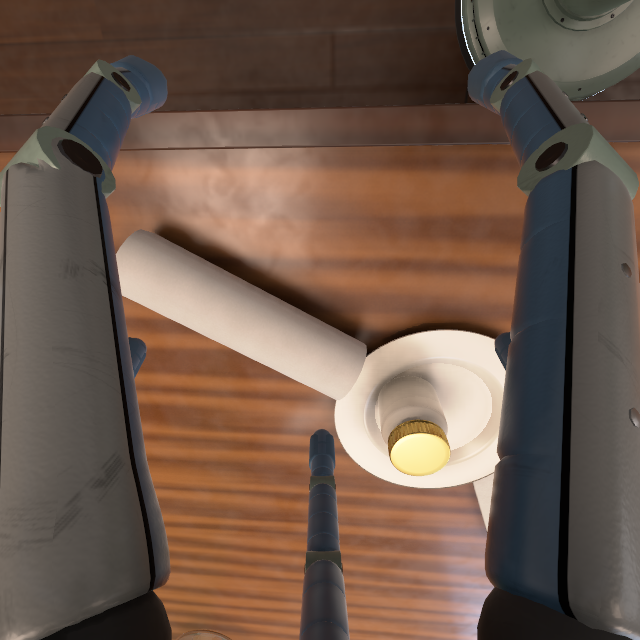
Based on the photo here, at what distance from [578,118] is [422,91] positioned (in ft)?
3.75

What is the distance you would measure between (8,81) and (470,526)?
1.59 m

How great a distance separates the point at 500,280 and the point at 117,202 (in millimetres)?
394

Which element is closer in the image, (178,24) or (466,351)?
(466,351)

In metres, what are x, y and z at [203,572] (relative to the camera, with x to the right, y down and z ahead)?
(-0.204, 0.442, 0.646)

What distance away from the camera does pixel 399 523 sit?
555mm

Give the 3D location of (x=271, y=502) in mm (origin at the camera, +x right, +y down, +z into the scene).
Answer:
(-73, 274, 552)

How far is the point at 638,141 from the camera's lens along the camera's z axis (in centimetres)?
29.7

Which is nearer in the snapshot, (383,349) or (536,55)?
(383,349)

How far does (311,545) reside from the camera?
0.15 metres

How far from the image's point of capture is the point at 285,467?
0.52 m

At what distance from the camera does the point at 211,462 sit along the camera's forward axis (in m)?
0.52

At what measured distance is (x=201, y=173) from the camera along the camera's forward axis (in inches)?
13.77

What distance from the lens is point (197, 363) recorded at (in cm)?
44.8

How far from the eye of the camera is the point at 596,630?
0.03 metres

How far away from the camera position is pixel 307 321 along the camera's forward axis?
367 mm

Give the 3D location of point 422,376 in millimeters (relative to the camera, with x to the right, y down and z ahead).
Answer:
(120, 66, 430)

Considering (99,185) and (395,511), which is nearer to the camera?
(99,185)

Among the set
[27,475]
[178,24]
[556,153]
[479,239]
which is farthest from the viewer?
[178,24]

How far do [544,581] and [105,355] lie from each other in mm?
54

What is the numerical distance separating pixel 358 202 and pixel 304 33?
902 mm

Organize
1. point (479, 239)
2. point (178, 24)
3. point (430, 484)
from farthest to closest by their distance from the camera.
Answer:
point (178, 24) > point (430, 484) > point (479, 239)

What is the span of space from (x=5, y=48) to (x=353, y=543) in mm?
1524
